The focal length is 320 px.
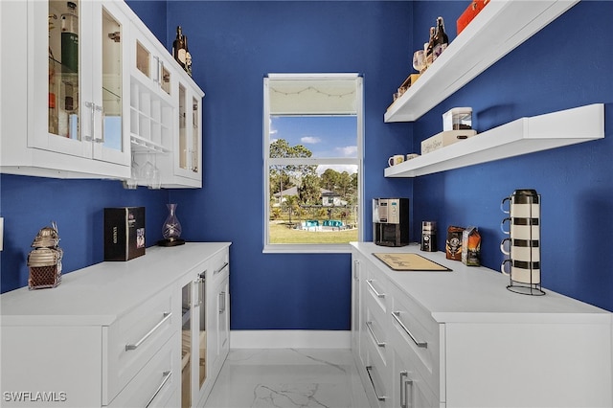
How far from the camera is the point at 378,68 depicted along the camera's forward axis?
2893 mm

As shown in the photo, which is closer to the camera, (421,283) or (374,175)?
(421,283)

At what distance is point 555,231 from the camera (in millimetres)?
1270

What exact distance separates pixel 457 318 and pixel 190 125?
2.23m

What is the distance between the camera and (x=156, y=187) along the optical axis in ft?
7.03

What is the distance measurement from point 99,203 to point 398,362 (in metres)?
1.82

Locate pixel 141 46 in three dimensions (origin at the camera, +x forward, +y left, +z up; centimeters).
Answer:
(173, 88, 84)

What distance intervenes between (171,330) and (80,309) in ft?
1.66

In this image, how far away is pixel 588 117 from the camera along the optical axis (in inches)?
41.5

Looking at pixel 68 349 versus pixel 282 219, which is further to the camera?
pixel 282 219

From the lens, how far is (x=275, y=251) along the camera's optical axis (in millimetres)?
2900

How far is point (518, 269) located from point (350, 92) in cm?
223

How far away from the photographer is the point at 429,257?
2055 millimetres

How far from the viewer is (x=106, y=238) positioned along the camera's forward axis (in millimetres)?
1853

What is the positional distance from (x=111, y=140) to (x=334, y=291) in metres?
2.12

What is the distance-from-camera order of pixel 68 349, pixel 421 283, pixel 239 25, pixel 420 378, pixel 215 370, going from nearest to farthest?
pixel 68 349 → pixel 420 378 → pixel 421 283 → pixel 215 370 → pixel 239 25

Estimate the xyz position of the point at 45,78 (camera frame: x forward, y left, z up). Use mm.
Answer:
(1068, 859, 414)

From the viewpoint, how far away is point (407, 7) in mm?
2869

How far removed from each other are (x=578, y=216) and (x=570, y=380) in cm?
55

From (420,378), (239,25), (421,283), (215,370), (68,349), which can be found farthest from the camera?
(239,25)

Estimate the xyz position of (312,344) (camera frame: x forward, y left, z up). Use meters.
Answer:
(2.86, -0.05, -1.24)

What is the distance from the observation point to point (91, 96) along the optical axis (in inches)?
50.4
